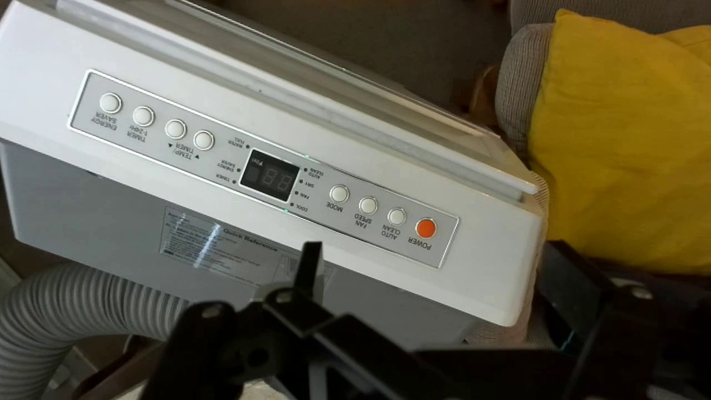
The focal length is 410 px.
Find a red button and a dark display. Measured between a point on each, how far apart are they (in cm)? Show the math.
Red button: pixel (425, 228), depth ≈ 34.5 cm
Dark display: pixel (270, 174), depth ≈ 33.1 cm
Difference in the image plane ≈ 13.6 cm
Depth difference = 34.5 - 33.1 = 1.4 cm
Distance = √(difference in the image plane² + depth difference²) = √(13.6² + 1.4²) = 13.7 cm
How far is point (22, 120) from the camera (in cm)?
31.1
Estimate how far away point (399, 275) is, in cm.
35.0
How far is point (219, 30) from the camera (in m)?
0.406
